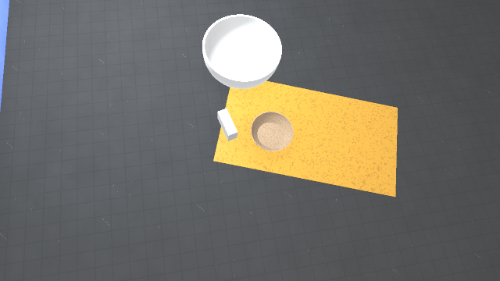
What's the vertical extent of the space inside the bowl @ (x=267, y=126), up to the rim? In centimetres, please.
2.0

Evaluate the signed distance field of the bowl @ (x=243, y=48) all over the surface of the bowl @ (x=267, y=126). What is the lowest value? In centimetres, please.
5.5

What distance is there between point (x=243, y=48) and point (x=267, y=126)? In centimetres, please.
19.4

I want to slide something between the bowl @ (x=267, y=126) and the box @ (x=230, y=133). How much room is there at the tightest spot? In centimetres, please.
2.6

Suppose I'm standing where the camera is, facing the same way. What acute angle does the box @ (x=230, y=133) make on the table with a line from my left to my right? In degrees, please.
65

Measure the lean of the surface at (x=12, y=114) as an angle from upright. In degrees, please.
90

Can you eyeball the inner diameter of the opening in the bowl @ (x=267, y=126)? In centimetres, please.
8.5

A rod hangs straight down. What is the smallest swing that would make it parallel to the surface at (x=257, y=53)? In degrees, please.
47

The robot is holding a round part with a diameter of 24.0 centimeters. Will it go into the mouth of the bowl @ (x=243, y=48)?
Nope.

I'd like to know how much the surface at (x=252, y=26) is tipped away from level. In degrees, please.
80

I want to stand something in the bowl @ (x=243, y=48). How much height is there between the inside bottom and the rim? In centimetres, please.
7.9

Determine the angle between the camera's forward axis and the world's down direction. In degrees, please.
22

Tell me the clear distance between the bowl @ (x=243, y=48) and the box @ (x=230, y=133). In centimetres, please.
4.4

